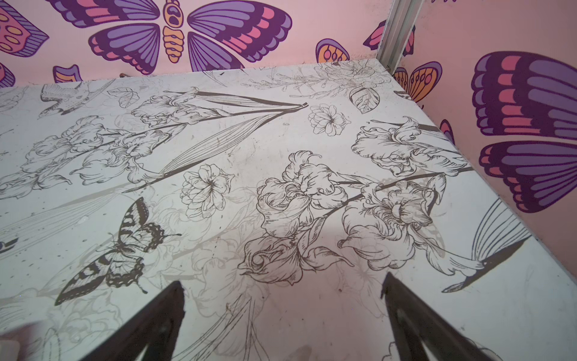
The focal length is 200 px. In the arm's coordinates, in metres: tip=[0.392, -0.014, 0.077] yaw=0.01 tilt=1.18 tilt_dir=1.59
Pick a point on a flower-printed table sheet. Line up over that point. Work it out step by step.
Flower-printed table sheet: pixel (269, 186)
Spot straight below the gripper: (283, 317)
Gap right in the picture ≈ -0.014 m
Gap up in the picture ≈ 0.110 m
Picture right, in the arm's axes = (cos(yaw), sin(yaw)) = (cos(0.01), sin(0.01)) = (1.000, 0.010)
Picture up, in the arm's axes = (-sin(yaw), cos(yaw)) = (-0.010, 1.000)
Move = gap right × picture right + gap up × picture up = -0.014 × (1.000, 0.010) + 0.110 × (-0.010, 1.000) = (-0.015, 0.110) m
Goal = tip + move = (0.392, -0.014) + (-0.015, 0.110) = (0.377, 0.096) m
Length of the move = √((-0.015)² + 0.110²) = 0.111 m
Lined up before moving (within 0.02 m)? 0.111 ≥ 0.02, so no
